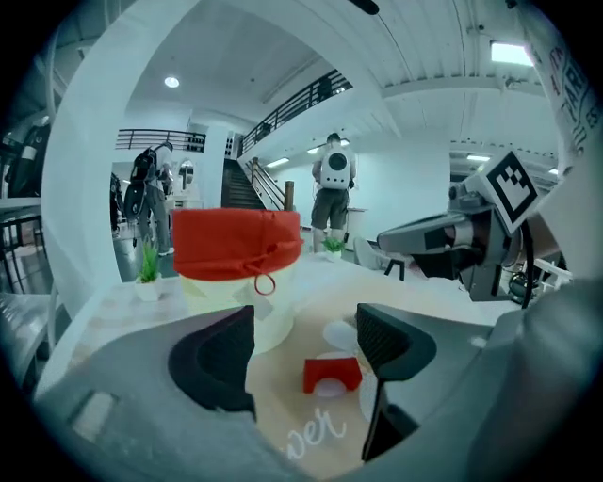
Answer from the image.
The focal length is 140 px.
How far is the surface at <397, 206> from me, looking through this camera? Approximately 101.1 inches.
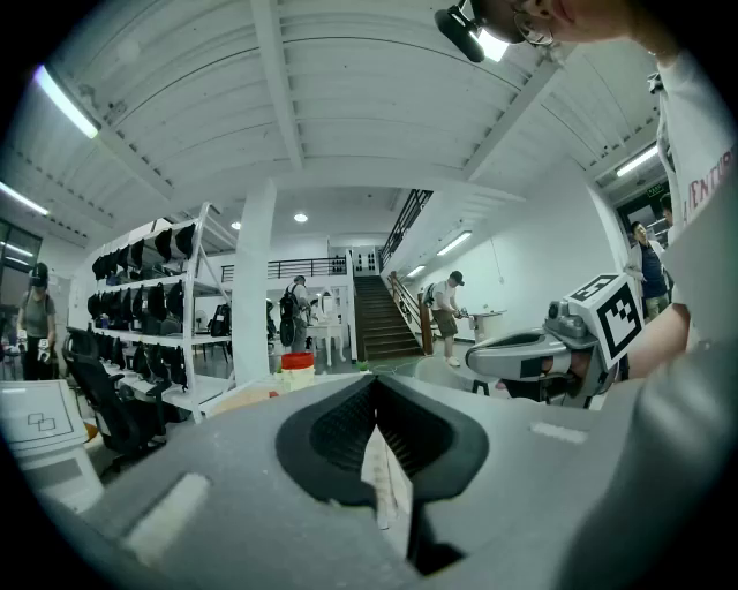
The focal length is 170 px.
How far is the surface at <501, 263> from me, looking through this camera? Approximately 109.4 inches.
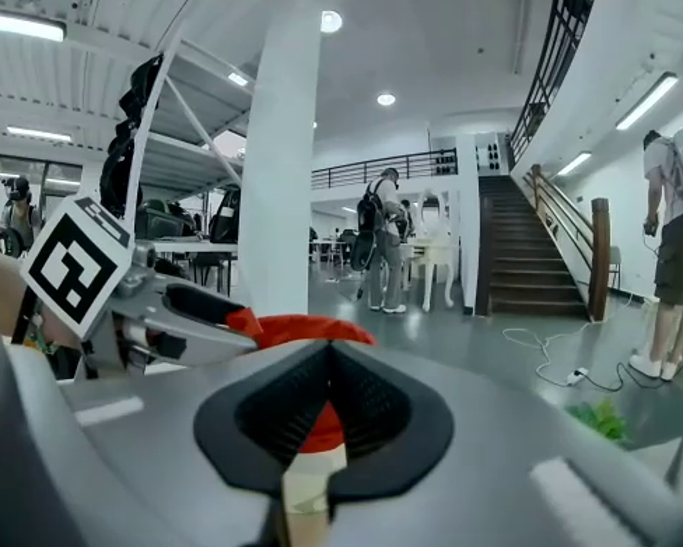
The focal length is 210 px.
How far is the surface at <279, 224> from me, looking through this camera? Approximately 32.9 inches.
